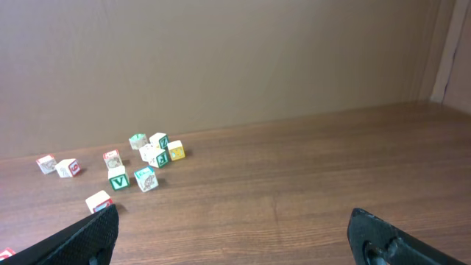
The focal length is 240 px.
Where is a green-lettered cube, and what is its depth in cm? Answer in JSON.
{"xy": [118, 177], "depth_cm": 43.5}
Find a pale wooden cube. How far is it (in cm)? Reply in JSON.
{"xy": [98, 201], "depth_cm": 36.7}
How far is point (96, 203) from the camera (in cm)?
36.3
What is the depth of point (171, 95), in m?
0.585
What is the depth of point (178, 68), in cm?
55.9
